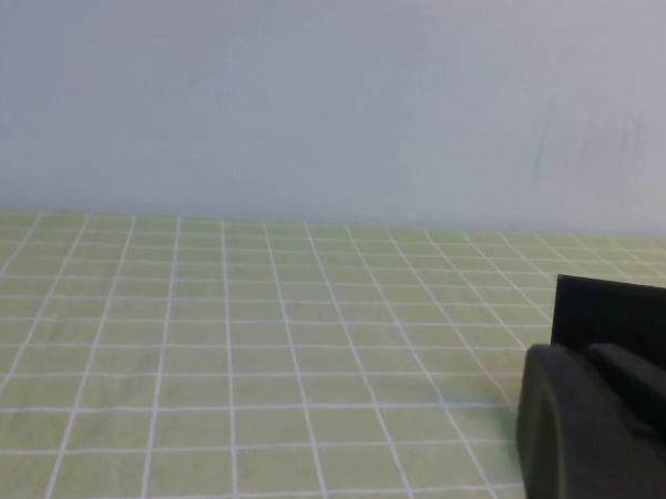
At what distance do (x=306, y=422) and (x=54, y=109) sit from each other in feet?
1.496

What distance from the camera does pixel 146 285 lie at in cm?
58.1

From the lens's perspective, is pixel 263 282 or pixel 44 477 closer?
pixel 44 477

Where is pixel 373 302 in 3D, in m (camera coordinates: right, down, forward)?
(0.037, 0.048, 0.606)

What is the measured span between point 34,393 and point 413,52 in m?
0.518

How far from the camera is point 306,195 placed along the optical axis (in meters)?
0.779

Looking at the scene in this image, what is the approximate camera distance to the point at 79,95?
2.252 feet

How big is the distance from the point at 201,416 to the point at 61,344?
0.428 ft

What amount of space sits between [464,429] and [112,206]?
0.479 m

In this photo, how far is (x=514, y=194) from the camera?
0.832 m

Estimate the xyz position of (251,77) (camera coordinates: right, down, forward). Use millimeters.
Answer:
(-87, -184, 710)

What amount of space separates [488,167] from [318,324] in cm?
36.4

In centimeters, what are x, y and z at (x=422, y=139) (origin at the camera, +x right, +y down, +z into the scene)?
(10.5, -12.9, 77.9)

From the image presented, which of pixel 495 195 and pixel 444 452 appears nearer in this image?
pixel 444 452

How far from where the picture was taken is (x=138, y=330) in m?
0.507

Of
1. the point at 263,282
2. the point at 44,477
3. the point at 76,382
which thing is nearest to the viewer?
the point at 44,477

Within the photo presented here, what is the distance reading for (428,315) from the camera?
1.952ft

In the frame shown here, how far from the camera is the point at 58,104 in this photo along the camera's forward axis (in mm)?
686

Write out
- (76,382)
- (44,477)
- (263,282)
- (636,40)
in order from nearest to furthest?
(44,477) → (76,382) → (263,282) → (636,40)

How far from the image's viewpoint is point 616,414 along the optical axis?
3.34 inches

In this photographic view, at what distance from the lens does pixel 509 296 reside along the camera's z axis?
0.655m

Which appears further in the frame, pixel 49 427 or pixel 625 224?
pixel 625 224

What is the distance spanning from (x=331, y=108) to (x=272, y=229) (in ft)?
0.499
